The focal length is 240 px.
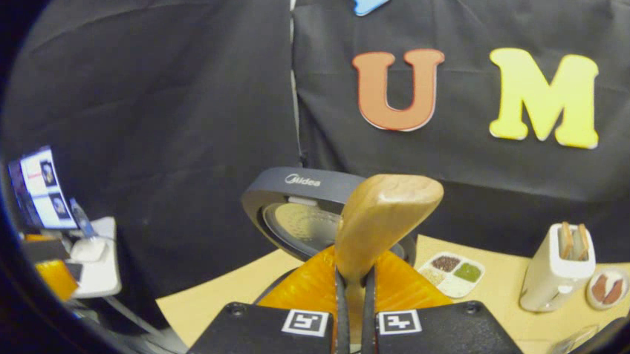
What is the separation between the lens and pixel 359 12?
2.042 feet

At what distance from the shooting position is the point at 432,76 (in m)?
0.615

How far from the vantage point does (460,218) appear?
27.18 inches

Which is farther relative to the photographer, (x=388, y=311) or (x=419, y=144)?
(x=419, y=144)

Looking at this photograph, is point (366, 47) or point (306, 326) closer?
point (306, 326)

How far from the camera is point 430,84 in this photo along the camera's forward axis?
63.0 centimetres

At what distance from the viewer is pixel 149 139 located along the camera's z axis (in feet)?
2.774

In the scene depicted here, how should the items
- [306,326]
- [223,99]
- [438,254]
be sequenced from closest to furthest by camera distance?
1. [306,326]
2. [438,254]
3. [223,99]

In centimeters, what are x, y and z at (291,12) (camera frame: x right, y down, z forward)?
(-11.8, -71.0, 72.0)

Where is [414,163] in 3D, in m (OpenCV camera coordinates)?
(0.332, -0.046, 0.750)

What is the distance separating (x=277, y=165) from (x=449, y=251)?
0.728m

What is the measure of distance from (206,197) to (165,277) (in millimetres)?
587

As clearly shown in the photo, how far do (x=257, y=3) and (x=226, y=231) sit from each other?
117.3cm

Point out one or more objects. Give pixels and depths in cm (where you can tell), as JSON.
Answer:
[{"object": "small dish", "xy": [608, 289]}, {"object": "wooden spoon", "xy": [381, 221], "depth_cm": 8.4}]

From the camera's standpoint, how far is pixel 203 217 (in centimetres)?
103.1

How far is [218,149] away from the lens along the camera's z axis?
3.315ft

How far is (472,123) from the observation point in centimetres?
59.8

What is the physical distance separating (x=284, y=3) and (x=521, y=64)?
0.879 meters
